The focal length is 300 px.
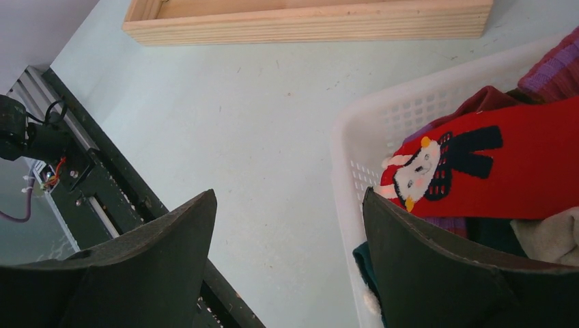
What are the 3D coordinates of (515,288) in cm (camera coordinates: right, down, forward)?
(3.8, 2.1, 4.9)

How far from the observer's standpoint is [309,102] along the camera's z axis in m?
0.41

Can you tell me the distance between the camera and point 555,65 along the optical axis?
0.618 ft

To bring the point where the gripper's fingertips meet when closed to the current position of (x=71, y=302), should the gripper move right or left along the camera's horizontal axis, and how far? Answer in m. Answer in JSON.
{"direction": "left", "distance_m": 0.038}

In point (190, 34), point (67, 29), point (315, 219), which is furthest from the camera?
point (67, 29)

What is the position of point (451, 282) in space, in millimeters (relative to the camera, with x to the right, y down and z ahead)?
(37, 27, 68)

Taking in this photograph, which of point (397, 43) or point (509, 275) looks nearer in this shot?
point (509, 275)

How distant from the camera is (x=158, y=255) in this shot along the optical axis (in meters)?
0.08

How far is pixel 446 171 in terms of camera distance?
8.26 inches

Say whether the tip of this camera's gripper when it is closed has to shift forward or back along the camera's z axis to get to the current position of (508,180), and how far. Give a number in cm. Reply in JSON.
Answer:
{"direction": "forward", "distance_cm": 3.9}

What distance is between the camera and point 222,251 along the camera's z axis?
397mm

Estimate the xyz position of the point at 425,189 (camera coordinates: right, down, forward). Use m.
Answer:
(0.098, 0.019, 0.217)

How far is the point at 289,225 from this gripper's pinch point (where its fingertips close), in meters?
0.23

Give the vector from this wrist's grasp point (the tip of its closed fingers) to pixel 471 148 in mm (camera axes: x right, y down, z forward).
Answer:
(128, -28, 56)

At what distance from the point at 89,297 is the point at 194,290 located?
64 millimetres

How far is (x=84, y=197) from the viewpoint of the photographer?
0.51 m

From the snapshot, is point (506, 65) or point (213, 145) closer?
point (506, 65)

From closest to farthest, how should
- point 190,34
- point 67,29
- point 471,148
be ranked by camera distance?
point 471,148 → point 190,34 → point 67,29

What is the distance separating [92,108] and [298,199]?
47.7 cm

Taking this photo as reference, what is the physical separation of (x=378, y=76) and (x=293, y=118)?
0.12 m

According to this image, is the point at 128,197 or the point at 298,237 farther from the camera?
the point at 128,197

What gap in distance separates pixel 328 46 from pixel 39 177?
1.991 ft

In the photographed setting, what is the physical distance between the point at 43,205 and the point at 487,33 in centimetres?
76.8

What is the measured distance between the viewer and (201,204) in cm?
12.5

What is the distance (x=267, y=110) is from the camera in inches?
16.92

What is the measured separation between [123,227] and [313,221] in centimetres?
31.6

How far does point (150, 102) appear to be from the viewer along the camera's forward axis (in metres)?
0.52
